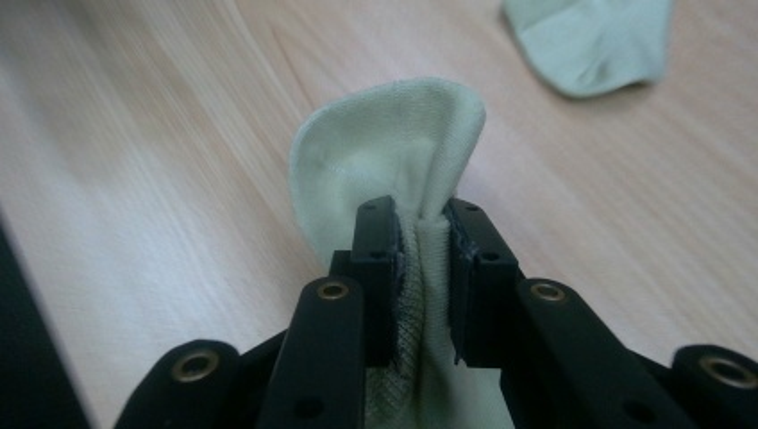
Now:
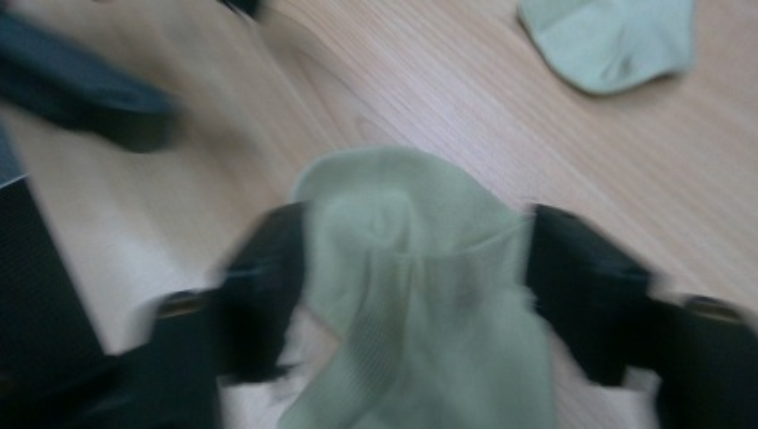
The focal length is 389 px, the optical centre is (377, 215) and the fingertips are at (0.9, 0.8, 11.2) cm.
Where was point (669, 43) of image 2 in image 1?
[644, 53]
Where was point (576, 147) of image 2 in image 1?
[550, 148]
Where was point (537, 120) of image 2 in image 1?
[514, 118]
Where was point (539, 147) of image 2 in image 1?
[514, 145]
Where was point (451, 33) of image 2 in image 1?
[435, 23]
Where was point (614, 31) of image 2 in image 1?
[593, 36]
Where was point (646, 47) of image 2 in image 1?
[622, 54]
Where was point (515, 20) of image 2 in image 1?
[500, 15]
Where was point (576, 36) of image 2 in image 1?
[557, 38]
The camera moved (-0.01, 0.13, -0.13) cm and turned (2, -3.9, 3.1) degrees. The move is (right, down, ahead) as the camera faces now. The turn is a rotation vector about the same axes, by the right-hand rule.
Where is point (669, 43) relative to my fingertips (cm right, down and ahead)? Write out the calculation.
In image 1: (644, 53)
Lens distortion: small
Corrected for the turn = (644, 53) rotated by (-2, 3.9, -3.1) degrees = (671, 46)
Shift in y = 46 - 43 = 3 px, too small to triangulate
Depth by eye ≈ 17.4 cm
Right of the camera ≈ 13.2 cm
Down from the camera ≈ -7.8 cm
Offset = (right, down, depth) - fingertips = (13.2, -7.8, 17.4) - (0.9, 0.8, 11.2) = (12.3, -8.6, 6.2) cm
Would closing now pinch that exact spot? no
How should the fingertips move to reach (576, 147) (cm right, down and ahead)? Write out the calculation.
In image 1: (550, 148)
Lens distortion: small
Corrected for the turn = (550, 148) rotated by (-2, 3.9, -3.1) degrees = (578, 150)
Shift in y = 150 - 147 = 3 px, too small to triangulate
Depth by eye ≈ 16.5 cm
Right of the camera = (x - centre x) · depth / focal length = (576 - 377) · 16.5 / 389 = 8.4 cm
Down from the camera = (y - centre y) · depth / focal length = (147 - 215) · 16.5 / 389 = -2.9 cm
Offset = (right, down, depth) - fingertips = (8.4, -2.9, 16.5) - (0.9, 0.8, 11.2) = (7.5, -3.7, 5.3) cm
Would closing now pinch that exact spot? no
